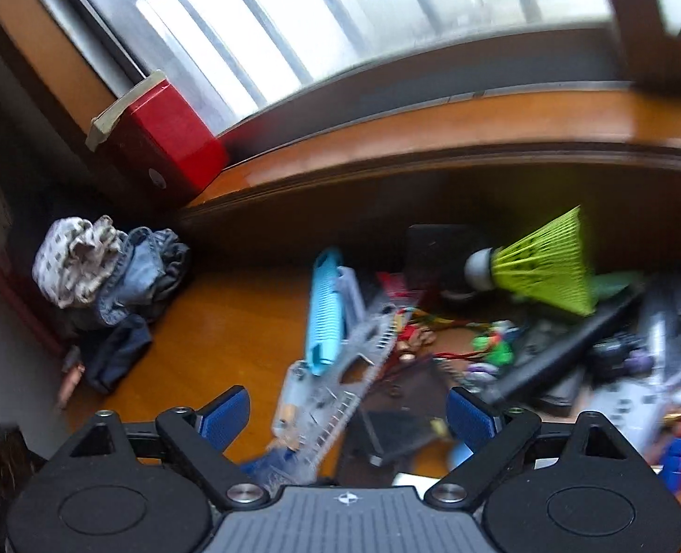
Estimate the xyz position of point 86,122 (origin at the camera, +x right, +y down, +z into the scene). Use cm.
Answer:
(-45.1, -28.8, 45.4)

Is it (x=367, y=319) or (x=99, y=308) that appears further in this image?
(x=99, y=308)

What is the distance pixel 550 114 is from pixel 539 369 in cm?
17.0

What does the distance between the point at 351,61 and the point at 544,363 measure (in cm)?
46.1

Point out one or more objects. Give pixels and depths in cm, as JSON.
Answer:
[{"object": "yellow-green shuttlecock", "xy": [541, 268], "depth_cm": 17.5}]

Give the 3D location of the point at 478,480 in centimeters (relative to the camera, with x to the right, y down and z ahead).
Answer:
(2.8, 4.0, 5.7)

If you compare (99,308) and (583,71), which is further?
(99,308)

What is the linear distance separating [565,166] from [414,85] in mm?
206

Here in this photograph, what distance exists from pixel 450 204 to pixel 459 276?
54 millimetres

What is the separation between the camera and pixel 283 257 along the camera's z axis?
1.400ft

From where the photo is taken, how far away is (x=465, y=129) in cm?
22.5

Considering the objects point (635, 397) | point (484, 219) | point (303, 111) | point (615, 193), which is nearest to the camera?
point (635, 397)

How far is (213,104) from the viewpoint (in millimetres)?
606

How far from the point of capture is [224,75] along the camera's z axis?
556 millimetres

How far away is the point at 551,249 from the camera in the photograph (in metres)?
0.168

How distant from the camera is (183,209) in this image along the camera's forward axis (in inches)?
19.92

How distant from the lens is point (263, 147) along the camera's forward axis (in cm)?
49.8

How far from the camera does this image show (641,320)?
15.0cm
